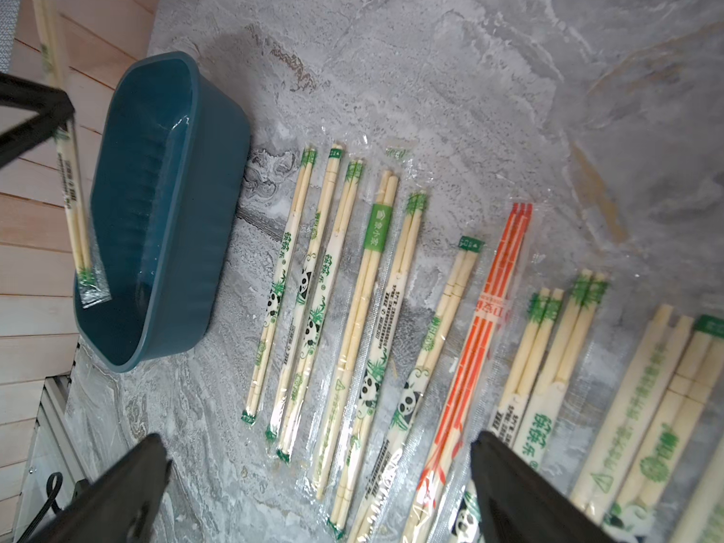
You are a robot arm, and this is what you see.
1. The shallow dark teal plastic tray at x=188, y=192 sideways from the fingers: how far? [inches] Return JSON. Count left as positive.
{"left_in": 4.1}
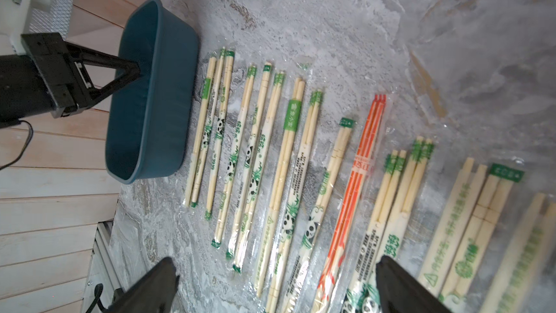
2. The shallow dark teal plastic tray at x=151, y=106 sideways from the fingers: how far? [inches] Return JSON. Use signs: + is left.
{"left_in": 6.3}
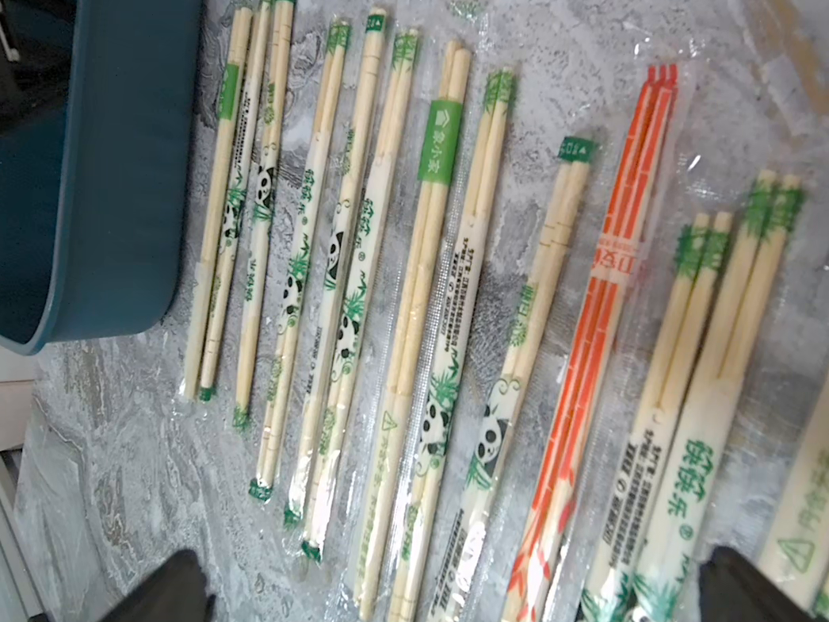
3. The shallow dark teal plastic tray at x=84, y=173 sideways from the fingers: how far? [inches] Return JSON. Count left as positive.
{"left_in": 7.4}
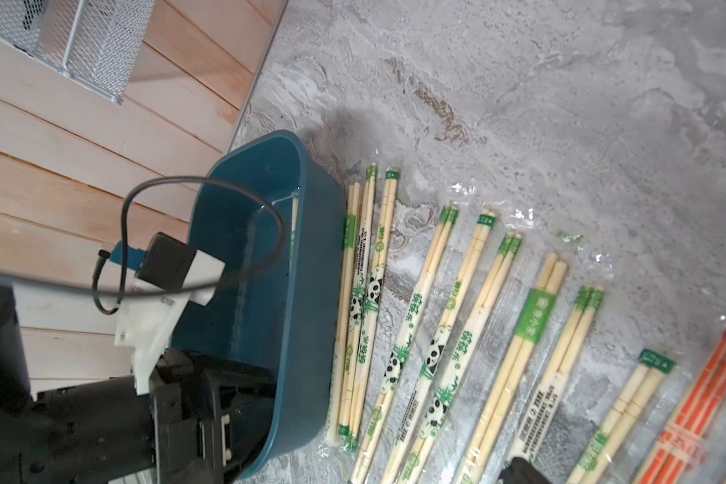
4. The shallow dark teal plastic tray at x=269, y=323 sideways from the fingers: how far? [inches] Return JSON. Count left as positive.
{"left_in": 3.8}
